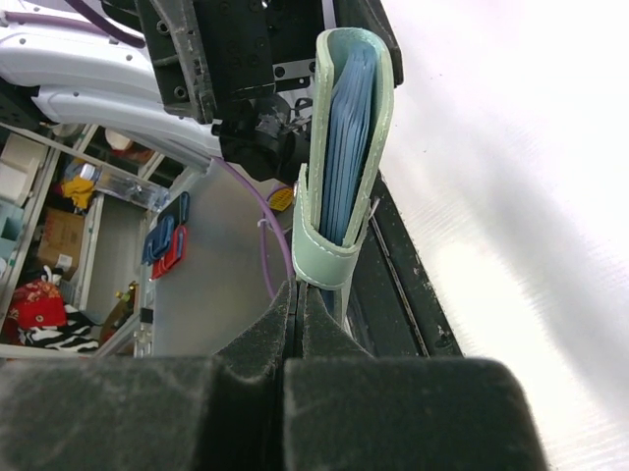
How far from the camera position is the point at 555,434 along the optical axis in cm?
24.7

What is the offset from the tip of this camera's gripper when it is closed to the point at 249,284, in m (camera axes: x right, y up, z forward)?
(-0.090, -0.046, 0.398)

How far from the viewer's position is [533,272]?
11.29 inches

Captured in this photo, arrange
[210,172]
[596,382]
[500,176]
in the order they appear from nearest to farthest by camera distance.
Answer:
[596,382] < [500,176] < [210,172]

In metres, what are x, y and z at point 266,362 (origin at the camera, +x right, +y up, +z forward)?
(-0.010, -0.024, 0.074)

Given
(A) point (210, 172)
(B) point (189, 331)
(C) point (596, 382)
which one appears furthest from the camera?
(A) point (210, 172)

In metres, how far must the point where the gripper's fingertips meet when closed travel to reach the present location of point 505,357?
0.209

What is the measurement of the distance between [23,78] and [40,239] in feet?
6.684

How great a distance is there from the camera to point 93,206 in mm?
2268

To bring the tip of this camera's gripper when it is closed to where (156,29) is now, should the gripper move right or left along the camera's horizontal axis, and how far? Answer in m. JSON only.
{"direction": "left", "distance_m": 0.071}

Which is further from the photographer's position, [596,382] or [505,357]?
[505,357]

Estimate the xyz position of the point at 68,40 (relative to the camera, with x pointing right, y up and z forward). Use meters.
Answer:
(-0.216, 0.171, 0.331)

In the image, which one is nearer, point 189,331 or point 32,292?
point 189,331

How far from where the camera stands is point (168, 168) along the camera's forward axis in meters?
2.476

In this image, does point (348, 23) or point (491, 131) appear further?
point (491, 131)

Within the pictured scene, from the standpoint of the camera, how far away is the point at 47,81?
1.195ft

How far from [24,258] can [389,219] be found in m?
2.093

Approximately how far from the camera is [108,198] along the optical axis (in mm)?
2509

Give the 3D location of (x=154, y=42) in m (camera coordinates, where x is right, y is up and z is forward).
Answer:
(-0.079, 0.095, 0.186)

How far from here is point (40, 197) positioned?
209.7 cm

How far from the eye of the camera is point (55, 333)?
69.24 inches

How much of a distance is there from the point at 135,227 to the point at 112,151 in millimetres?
489

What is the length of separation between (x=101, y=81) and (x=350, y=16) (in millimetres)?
290

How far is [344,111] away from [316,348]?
82 millimetres

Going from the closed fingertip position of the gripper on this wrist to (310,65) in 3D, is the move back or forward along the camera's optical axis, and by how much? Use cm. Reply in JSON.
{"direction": "forward", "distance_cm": 7.1}

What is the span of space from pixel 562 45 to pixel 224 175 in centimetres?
54.7

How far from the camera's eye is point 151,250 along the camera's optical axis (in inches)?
30.42
